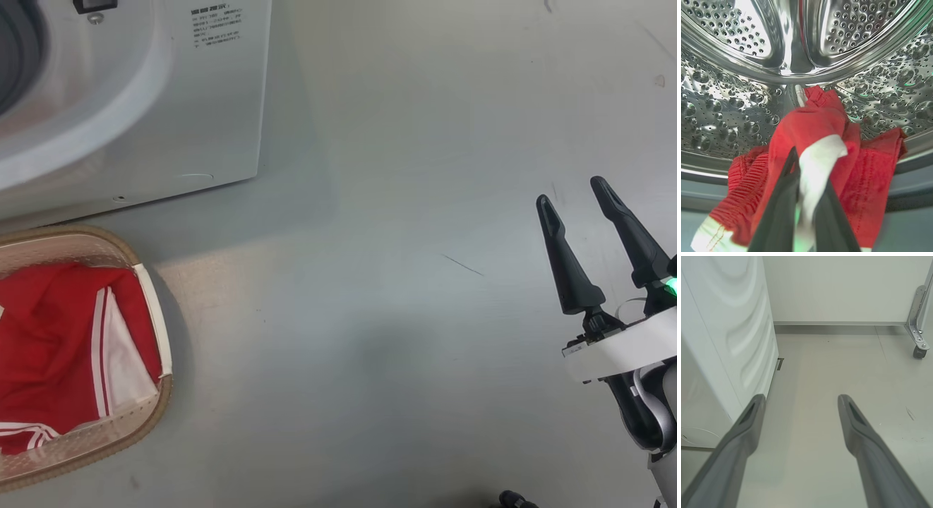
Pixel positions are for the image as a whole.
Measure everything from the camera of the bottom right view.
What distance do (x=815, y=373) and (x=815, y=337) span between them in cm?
26.1

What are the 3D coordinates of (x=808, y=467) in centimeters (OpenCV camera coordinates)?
(0.4, 21.5, 46.7)

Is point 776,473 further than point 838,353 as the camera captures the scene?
No

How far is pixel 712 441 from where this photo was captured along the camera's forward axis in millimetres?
445

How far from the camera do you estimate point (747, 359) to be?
0.438 m

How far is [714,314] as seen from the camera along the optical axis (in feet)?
0.969

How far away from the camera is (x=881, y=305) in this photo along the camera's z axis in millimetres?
797

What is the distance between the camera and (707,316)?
27.7 centimetres

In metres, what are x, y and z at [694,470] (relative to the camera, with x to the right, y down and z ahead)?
(-0.292, 0.231, 0.457)

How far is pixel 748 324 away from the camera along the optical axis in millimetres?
436

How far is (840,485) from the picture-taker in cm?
43.6

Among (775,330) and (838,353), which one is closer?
(838,353)

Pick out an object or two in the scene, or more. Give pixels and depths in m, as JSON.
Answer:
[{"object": "white panel", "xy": [846, 285], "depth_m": 0.744}, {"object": "caster", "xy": [918, 352], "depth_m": 0.755}]

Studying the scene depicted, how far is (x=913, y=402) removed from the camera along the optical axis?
618 millimetres

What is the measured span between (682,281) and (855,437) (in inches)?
10.70

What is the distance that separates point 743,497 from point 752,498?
0.070ft

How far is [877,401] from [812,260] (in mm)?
560

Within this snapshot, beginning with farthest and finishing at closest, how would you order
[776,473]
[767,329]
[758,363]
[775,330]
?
[775,330]
[767,329]
[758,363]
[776,473]
